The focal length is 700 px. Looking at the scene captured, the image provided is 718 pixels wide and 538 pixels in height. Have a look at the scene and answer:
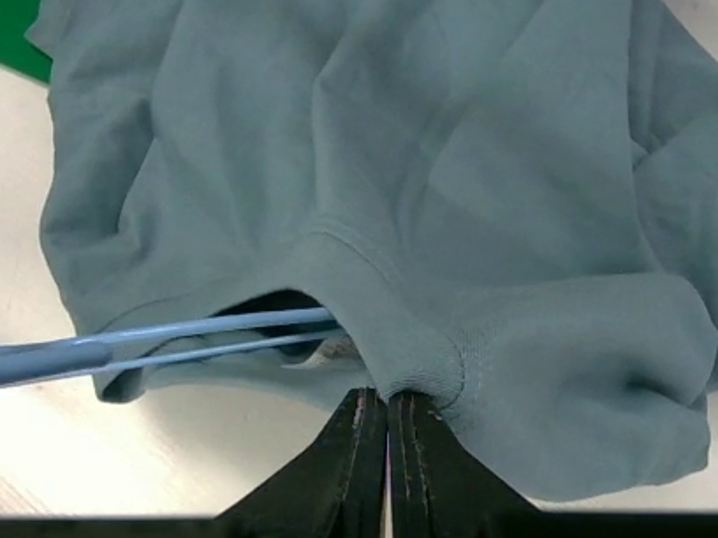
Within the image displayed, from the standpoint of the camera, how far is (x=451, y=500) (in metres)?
0.08

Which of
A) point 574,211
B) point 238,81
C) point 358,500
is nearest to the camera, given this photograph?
point 358,500

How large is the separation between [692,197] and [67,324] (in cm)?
35.5

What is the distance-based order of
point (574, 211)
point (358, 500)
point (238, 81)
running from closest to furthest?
point (358, 500)
point (574, 211)
point (238, 81)

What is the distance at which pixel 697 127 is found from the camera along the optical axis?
38.1 cm

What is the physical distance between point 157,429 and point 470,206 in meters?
0.21

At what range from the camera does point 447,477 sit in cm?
9.0

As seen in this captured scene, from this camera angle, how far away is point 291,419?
383 mm

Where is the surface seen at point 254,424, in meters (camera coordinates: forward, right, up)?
(0.384, -0.058, -0.087)

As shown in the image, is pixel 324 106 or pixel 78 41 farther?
pixel 78 41

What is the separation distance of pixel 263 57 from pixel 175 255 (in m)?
0.11

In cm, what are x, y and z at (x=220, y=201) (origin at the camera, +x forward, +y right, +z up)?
(33.9, -6.6, 3.2)

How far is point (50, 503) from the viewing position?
38.7cm

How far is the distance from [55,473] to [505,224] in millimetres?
283

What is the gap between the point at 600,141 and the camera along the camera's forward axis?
32.9 cm

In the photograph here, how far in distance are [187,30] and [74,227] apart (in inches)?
4.72

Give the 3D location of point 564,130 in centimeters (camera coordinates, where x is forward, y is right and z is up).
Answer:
(33.3, 9.9, 6.6)

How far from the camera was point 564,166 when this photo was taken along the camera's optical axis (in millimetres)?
333

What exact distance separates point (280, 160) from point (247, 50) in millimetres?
73

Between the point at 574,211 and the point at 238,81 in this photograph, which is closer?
the point at 574,211

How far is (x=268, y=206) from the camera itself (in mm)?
327

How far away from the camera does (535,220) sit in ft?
1.08
